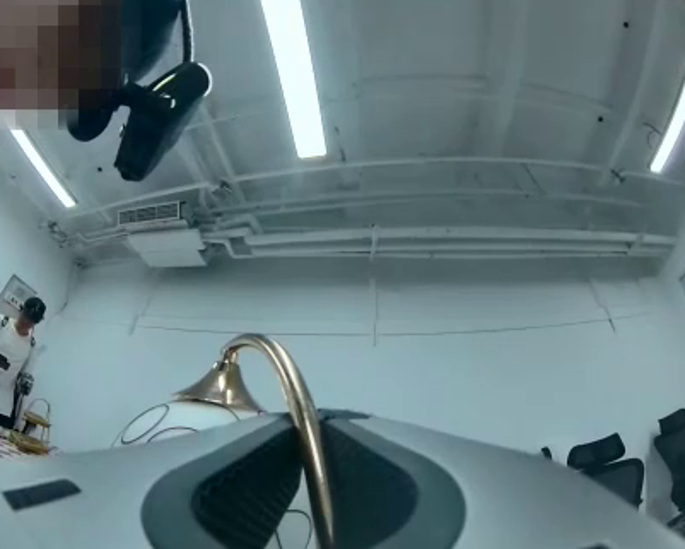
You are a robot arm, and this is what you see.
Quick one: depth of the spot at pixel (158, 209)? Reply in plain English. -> Measured from the camera, the spot at pixel (158, 209) is 1992 mm away.
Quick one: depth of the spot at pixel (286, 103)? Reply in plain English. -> Measured from the camera, the spot at pixel (286, 103) is 1276 mm away.
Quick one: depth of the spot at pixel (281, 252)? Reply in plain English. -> Measured from the camera, the spot at pixel (281, 252) is 2109 mm away.
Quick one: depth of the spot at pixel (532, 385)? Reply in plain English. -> Measured from the camera, the spot at pixel (532, 385) is 1652 mm away.
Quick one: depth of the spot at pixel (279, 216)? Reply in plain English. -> Measured from the camera, the spot at pixel (279, 216) is 2516 mm away.
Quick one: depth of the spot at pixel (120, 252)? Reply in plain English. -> Measured from the camera, the spot at pixel (120, 252) is 2825 mm away.
